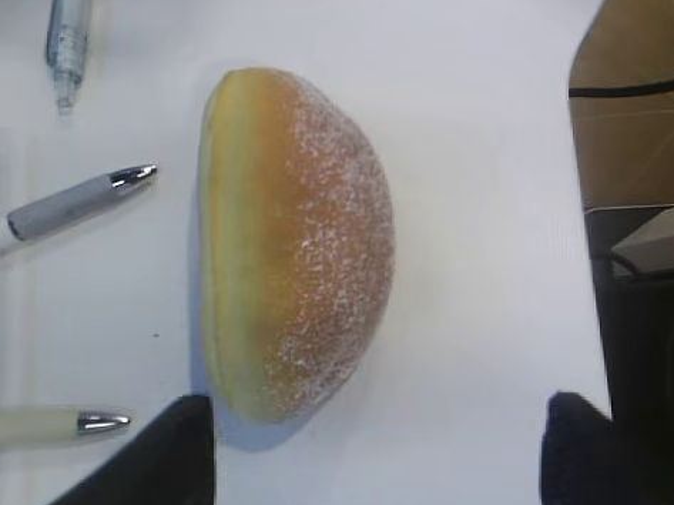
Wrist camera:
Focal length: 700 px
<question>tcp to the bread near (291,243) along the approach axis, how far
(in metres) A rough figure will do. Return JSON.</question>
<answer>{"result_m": 0.09}</answer>
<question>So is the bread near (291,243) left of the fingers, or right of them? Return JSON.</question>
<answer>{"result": "left"}</answer>
